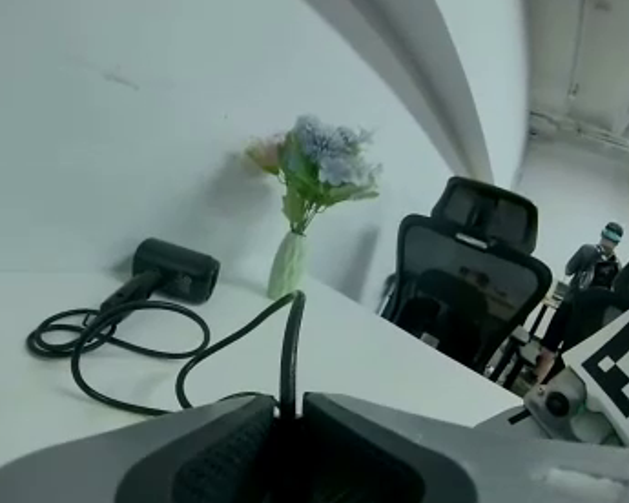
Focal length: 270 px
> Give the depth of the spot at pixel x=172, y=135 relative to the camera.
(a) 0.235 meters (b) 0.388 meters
(b) 0.388 meters
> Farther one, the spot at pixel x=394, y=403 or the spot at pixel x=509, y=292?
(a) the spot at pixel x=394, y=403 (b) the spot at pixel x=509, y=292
(b) the spot at pixel x=509, y=292
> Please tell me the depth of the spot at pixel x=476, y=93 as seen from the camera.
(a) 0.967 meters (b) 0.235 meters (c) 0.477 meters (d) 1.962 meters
(a) 0.967 meters
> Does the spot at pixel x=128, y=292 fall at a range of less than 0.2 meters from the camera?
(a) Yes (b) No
(b) No
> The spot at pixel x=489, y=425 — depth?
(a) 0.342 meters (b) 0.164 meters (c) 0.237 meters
(b) 0.164 meters
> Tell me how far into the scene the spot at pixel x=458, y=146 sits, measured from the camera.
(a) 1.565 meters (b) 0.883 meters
(a) 1.565 meters
